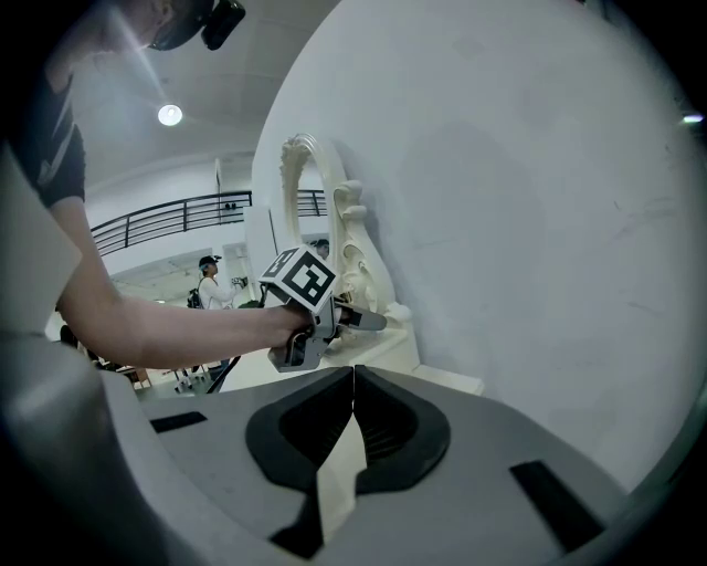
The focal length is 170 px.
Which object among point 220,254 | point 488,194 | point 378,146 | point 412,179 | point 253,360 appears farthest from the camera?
point 220,254

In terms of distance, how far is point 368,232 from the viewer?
1.329 feet

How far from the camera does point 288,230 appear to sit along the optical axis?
0.805 meters

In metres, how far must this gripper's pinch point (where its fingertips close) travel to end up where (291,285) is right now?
0.115

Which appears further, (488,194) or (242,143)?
(242,143)

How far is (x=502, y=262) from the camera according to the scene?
7.44 inches

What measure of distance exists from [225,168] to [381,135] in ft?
18.024

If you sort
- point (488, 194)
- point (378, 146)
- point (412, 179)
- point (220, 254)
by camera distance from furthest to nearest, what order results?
point (220, 254) → point (378, 146) → point (412, 179) → point (488, 194)

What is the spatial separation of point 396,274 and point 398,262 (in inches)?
1.10

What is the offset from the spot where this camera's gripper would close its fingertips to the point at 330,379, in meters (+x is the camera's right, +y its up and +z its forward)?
(-0.006, -0.002, -0.020)

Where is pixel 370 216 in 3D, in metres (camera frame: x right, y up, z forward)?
(0.039, 0.163, 0.388)

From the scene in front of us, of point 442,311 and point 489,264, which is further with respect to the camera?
point 442,311

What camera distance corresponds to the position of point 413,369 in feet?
1.004

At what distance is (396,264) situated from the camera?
0.355m

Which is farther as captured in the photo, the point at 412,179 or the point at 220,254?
the point at 220,254

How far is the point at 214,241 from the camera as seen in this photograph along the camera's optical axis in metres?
2.811

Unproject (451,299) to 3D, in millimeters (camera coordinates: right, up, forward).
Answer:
(168, -27, 265)

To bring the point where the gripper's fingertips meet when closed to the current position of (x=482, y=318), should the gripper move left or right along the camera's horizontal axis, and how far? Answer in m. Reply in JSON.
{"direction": "right", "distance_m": 0.209}

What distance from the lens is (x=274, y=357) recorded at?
0.705ft

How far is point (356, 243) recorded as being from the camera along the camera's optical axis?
1.153 ft

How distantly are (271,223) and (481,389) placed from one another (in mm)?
1781

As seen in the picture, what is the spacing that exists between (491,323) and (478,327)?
0.072 ft

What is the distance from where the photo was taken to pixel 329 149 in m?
0.387

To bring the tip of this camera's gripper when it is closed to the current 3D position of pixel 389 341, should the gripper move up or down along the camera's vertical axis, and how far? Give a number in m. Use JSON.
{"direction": "down", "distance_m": 0.047}

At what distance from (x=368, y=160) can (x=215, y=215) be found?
14.893 ft

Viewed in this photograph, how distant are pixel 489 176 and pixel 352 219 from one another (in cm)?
26.5

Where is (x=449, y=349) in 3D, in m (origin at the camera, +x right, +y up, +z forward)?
(0.179, -0.126, 0.280)
